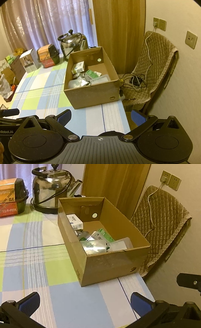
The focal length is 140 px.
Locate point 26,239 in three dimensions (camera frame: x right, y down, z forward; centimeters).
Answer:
(-28.8, -3.0, 48.9)

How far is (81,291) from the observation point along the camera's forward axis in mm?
384

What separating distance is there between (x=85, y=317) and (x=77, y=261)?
15.7 centimetres

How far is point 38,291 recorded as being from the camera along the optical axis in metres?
0.349

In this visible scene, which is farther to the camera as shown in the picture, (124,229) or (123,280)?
(124,229)

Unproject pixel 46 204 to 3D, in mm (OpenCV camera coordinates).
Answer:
(-255, -204, 617)

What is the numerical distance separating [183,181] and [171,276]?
2.092ft

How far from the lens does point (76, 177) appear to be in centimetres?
93.0

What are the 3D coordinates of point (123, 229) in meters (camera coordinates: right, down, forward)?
(0.089, -0.064, 0.522)

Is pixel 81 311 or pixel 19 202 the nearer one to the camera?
pixel 81 311

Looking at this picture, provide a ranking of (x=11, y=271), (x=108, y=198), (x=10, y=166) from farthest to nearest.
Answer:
(x=10, y=166)
(x=108, y=198)
(x=11, y=271)

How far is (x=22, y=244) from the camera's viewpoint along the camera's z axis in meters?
0.468

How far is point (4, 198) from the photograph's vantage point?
49.3cm

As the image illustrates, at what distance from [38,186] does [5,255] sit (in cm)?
35.7

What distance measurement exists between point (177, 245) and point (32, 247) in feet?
2.724

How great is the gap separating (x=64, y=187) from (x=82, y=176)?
0.294m

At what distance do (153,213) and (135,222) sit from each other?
7.66 inches

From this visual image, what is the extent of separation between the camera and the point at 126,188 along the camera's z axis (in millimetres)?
992

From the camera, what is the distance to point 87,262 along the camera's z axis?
1.070ft

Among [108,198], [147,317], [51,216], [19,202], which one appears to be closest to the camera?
[147,317]

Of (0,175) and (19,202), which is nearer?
(19,202)

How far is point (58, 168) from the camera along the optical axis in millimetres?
1392

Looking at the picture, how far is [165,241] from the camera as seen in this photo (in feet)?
2.633
